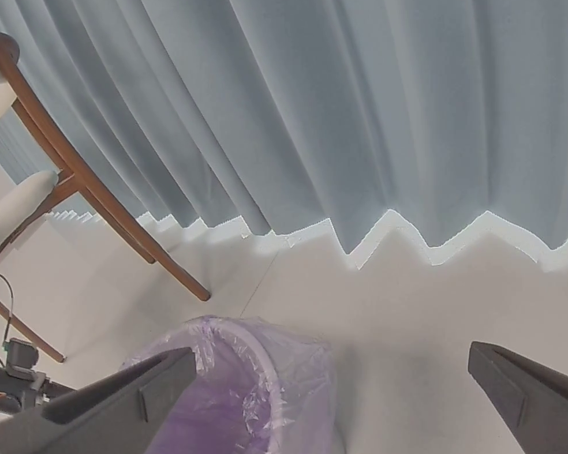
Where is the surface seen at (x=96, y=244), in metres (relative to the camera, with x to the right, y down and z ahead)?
(-0.874, 0.089, 1.301)

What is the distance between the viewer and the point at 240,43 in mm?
462

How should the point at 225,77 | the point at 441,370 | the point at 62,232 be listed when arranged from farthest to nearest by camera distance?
1. the point at 62,232
2. the point at 225,77
3. the point at 441,370

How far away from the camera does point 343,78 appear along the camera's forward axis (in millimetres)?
437

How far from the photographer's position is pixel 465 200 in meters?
0.451

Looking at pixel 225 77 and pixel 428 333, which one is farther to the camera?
pixel 225 77

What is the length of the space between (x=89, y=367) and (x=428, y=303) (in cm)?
88.0

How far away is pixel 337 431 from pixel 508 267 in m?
0.380

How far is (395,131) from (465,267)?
0.268 m

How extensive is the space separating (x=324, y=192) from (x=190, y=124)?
0.299m

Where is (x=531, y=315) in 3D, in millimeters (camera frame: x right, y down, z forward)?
(364, 143, 346)

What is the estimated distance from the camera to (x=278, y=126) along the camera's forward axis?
1.839 ft

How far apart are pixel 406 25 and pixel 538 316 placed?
448mm

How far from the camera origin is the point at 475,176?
1.406ft

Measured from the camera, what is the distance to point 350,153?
0.499m

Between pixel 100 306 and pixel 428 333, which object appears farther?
pixel 100 306

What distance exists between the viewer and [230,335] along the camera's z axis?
0.965 ft

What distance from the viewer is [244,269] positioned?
2.396ft

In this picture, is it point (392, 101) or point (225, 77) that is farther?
point (225, 77)

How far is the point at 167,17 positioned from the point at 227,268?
563mm

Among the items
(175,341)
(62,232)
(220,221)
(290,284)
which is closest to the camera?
(175,341)

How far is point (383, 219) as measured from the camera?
2.040ft

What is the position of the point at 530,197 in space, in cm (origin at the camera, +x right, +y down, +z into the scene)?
(39.3, -4.3, 37.7)
